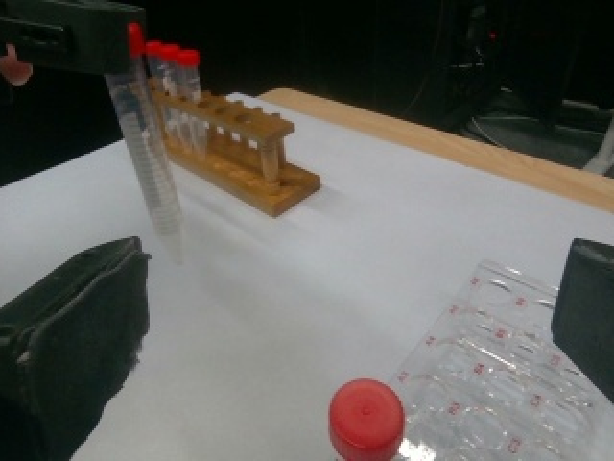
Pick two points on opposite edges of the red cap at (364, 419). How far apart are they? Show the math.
True size ≈ 2.0 cm
Edge pixels: (330, 419), (403, 419)
Size in the image = 403 − 330 = 73 px
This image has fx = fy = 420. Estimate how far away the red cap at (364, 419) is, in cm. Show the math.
Depth = focal length × true size ÷ size in the image = 420 × 2.0 ÷ 73 = 11.5 cm
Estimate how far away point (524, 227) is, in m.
0.361
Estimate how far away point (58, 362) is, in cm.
6.1
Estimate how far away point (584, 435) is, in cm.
15.9
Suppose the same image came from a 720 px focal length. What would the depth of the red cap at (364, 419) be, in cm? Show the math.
Depth = focal length × true size ÷ size in the image = 720 × 2.0 ÷ 73 = 19.7 cm
